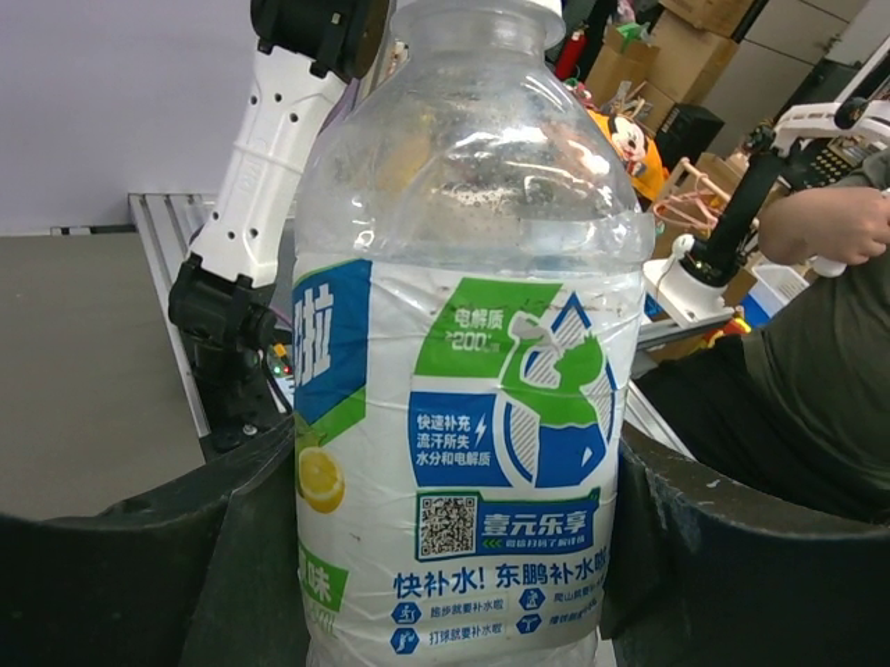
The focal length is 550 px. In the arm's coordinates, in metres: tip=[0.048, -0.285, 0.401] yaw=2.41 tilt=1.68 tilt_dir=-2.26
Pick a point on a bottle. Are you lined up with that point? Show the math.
Bottle: at (477, 239)
Spot straight below the gripper: (455, 404)
Offset right in the image ≈ -0.018 m, after correcting for the viewing angle (in raw pixels, the point is right of the landing spot)
Offset up in the image ≈ -0.024 m, after correcting for the viewing angle (in raw pixels, the point is above the landing spot)
Image right, in the arm's axes = (cos(yaw), sin(yaw)) = (cos(2.41), sin(2.41)) = (-0.744, 0.668)
Image up, in the arm's axes = (-sin(yaw), cos(yaw)) = (-0.668, -0.744)
Move = offset right × image right + offset up × image up = -0.018 × (-0.744, 0.668) + (-0.024) × (-0.668, -0.744) = (0.029, 0.006) m
New position = tip + move = (0.048, -0.285) + (0.029, 0.006) = (0.077, -0.279) m
Length of the move = √(0.029² + 0.006²) = 0.030 m
Lined up (within 0.02 m)? 0.030 ≥ 0.02, so no
